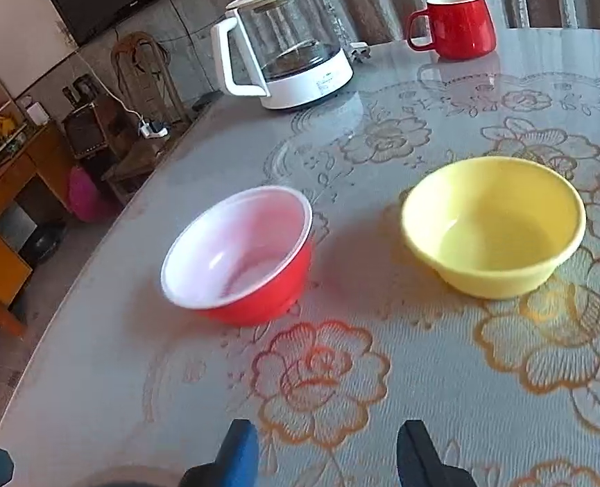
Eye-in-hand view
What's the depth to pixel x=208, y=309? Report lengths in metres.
approx. 0.260 m
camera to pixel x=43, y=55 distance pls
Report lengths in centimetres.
approx. 219.2 cm
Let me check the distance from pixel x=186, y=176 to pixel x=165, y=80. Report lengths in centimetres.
approx. 184.8 cm
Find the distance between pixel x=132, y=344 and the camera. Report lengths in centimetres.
approx. 34.4 cm
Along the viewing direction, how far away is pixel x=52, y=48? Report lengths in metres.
approx. 2.148 m
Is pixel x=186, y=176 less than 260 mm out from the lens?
no
